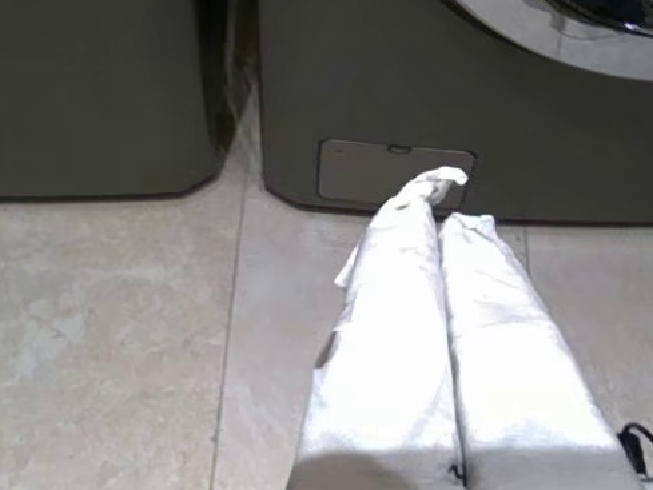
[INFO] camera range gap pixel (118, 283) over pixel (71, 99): 13.2 cm
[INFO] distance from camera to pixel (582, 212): 101.9 cm
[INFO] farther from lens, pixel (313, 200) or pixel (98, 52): Pixel (313, 200)
